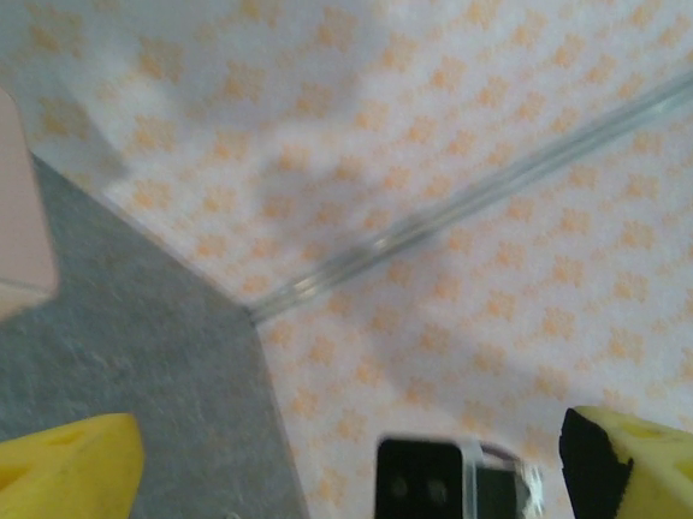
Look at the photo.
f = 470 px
Input: Is it the point at (647,482) or the point at (379,263) that's closer to the camera?
[A] the point at (647,482)
[B] the point at (379,263)
Output: [A]
Input: Is it the point at (184,424) or the point at (114,431) that's closer to the camera?
[A] the point at (114,431)
[B] the point at (184,424)
Output: [A]
Input: Work out how far the point at (211,273) is from the camera's viewpoint.
[A] 518 millimetres
[B] 785 millimetres
Output: [B]
Input: camera to the point at (229,212) distance pls
[A] 6144 millimetres
[B] 1456 millimetres
[C] 2991 millimetres
[D] 709 millimetres
Output: [D]
Input: Distance from the point at (211,273) to the point at (114,431)?
[A] 360 millimetres
[B] 724 millimetres
Output: [B]
Input: Camera distance of the point at (231,232)?
[A] 743 millimetres
[B] 1406 millimetres
Output: [A]
